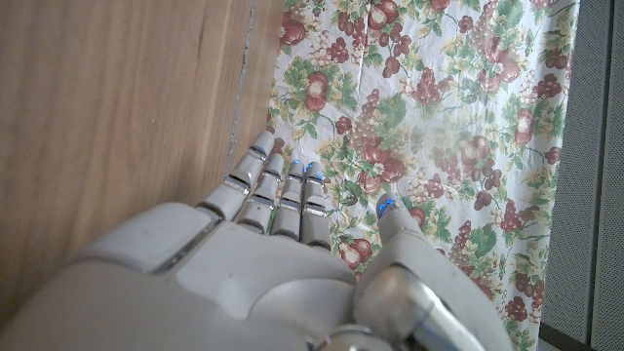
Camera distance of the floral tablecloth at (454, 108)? 59.4cm
